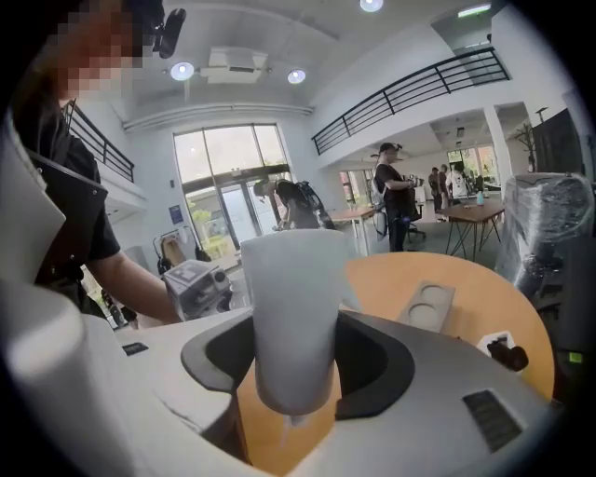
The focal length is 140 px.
Depth ordering question: the spot at pixel [355, 288] in front of the spot at pixel [347, 187] relative to the camera? Write 1 for yes and 0 for no. -> 1
Estimate the distance from the camera to the spot at pixel [225, 166]. (Unit: m) -> 4.87 metres.
Is the distance from the camera to the spot at pixel [401, 298] smaller than the distance from the camera to the spot at pixel [284, 137]? Write 1 for yes and 0 for no. -> 1
Please tell me whether the spot at pixel [283, 123] or the spot at pixel [225, 126] is farther from the camera. -> The spot at pixel [283, 123].
Distance, the spot at pixel [225, 126] to the spot at pixel [284, 137]? (Unit: m) -> 2.61 metres.
Judging from the image, how far is the spot at pixel [401, 298] from the spot at pixel [355, 288]? (Unit: m) -> 0.26 metres.
